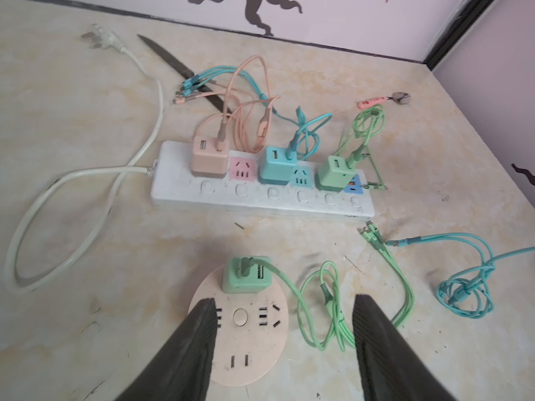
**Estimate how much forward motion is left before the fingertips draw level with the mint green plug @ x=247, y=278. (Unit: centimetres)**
About 9.8 cm.

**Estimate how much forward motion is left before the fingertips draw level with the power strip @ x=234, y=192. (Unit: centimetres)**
About 20.7 cm.

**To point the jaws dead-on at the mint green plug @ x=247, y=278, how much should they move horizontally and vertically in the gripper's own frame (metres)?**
Move 0.031 m to the left and 0.095 m down.

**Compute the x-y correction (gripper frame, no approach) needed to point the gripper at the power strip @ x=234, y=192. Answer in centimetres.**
To center the power strip @ x=234, y=192 on the tool axis, the gripper moves 5.8 cm to the left and 8.0 cm down.

